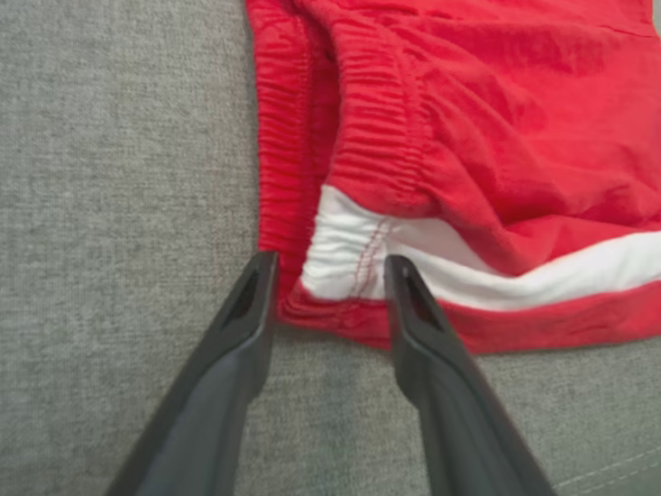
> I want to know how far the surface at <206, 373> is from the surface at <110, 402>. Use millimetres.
Roughly 36 mm.
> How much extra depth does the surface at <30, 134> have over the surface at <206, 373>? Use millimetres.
Roughly 31 mm.
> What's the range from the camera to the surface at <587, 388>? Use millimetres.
Roughly 143 mm.
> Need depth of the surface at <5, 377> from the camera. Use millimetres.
Roughly 85 mm.
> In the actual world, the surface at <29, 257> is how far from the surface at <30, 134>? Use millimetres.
Roughly 31 mm.
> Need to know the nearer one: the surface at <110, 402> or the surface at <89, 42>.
The surface at <110, 402>.
